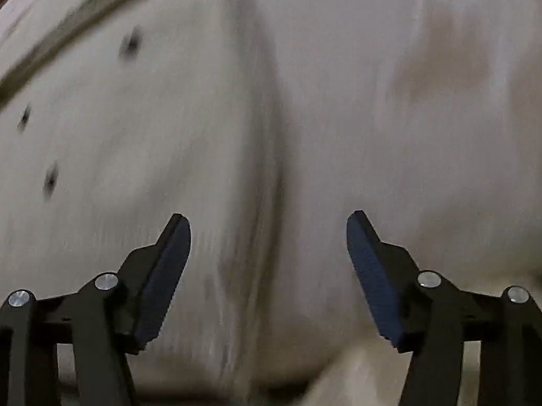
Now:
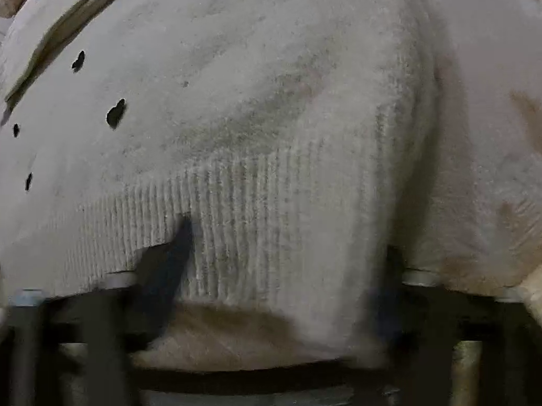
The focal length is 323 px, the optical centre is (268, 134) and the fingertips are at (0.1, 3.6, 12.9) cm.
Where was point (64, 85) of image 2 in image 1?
[13, 136]
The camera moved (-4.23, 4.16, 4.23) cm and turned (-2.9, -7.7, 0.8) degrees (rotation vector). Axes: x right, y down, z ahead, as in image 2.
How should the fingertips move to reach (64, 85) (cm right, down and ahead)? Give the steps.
Same point in image 1: (13, 136)
Lens distortion: too large to triangulate
Depth ~ 27.2 cm
Right of the camera ~ -20.3 cm
Down from the camera ~ -4.9 cm
From the fingertips = (right, down, depth) - fingertips = (-20.3, -4.9, 27.2) - (0.1, 3.6, 12.9) = (-20.4, -8.5, 14.3) cm
If I closed now, would that point be between the fingertips? no
